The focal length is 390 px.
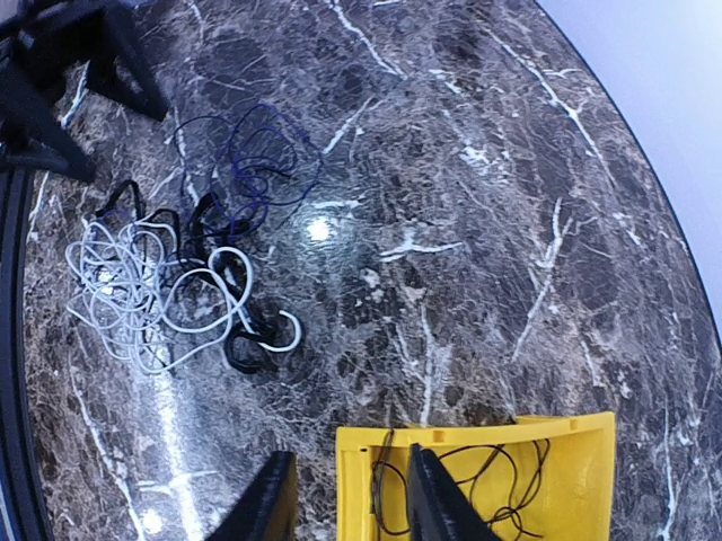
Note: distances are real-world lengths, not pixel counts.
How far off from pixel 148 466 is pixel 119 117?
1.142 ft

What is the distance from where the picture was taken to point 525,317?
297 millimetres

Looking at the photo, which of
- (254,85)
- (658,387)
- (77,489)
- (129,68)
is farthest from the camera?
(254,85)

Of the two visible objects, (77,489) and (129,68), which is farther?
(77,489)

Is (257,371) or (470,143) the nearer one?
(257,371)

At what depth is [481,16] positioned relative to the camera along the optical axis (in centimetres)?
42.5

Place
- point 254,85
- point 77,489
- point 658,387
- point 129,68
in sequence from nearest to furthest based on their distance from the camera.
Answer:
point 129,68, point 77,489, point 658,387, point 254,85

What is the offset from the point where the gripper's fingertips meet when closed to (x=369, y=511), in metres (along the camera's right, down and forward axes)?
(0.011, 0.096, 0.114)

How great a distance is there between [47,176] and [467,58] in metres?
0.493

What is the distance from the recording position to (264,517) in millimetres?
62

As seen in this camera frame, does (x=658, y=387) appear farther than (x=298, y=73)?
No

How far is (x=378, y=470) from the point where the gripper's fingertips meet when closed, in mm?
186

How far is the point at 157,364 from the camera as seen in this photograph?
27.2 centimetres

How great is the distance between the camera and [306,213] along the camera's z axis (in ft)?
1.042

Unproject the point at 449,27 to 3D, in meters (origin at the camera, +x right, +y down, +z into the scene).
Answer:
(0.125, -0.307, 0.410)

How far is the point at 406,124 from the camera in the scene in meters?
0.353

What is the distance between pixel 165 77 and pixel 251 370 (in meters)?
0.337

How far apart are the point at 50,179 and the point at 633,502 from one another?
2.184 ft

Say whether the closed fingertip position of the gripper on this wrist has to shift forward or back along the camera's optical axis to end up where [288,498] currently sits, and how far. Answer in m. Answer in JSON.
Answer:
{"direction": "back", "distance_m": 0.024}

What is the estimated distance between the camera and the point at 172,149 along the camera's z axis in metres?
0.334

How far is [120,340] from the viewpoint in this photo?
10.86 inches

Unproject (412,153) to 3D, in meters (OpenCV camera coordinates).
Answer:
(0.057, -0.108, 0.342)

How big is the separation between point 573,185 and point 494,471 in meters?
0.281

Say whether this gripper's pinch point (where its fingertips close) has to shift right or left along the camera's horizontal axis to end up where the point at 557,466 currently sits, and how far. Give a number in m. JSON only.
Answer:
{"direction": "right", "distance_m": 0.155}

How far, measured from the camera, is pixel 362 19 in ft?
1.333

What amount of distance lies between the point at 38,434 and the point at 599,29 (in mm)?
803

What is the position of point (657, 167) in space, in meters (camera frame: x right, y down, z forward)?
(0.391, -0.133, 0.374)
